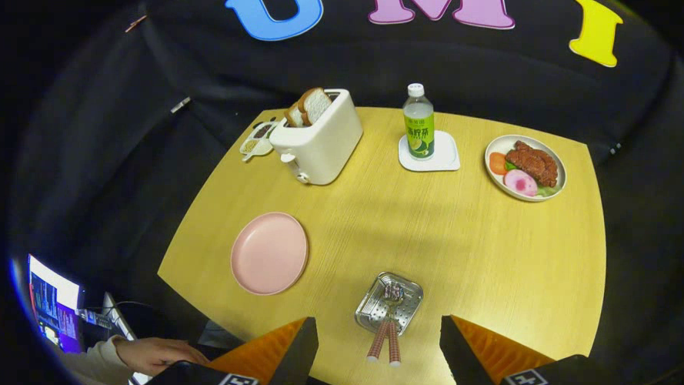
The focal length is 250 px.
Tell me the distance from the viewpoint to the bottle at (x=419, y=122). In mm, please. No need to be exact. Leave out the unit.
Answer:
453
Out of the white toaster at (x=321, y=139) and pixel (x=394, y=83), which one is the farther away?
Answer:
pixel (x=394, y=83)
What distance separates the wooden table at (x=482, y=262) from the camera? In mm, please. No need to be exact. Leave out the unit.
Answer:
381
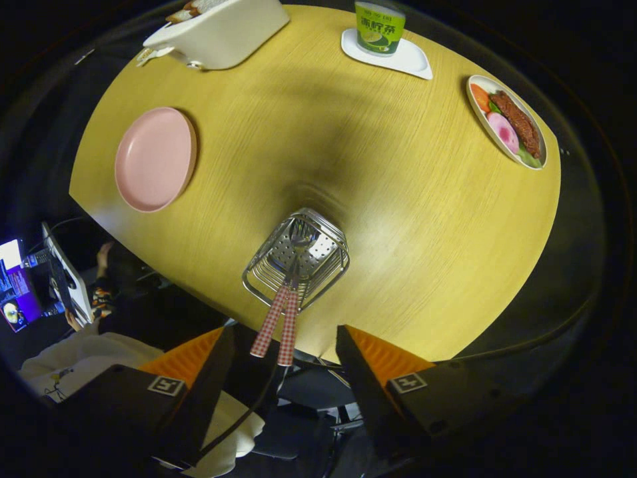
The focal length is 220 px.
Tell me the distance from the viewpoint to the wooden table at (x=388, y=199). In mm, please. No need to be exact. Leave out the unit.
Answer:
266
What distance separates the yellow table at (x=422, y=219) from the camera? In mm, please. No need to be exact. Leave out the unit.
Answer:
267
